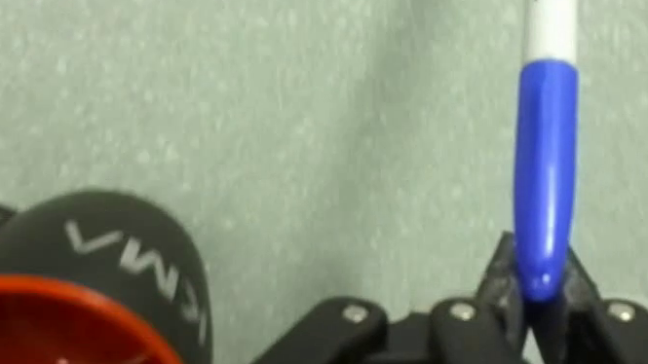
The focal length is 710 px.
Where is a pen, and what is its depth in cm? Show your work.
Location: (544, 189)
Endpoints: (522, 68), (575, 71)
Size in pixels = sqrt((575 - 522)**2 + (71 - 68)**2) = 53 px
Actual size ~ 1.1 cm
Distance from the camera = focal length * actual size / size in pixels = 710 * 1.1 / 53 = 14.7 cm
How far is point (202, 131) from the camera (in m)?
0.251
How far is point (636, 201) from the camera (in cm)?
27.8
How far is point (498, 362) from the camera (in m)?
0.105
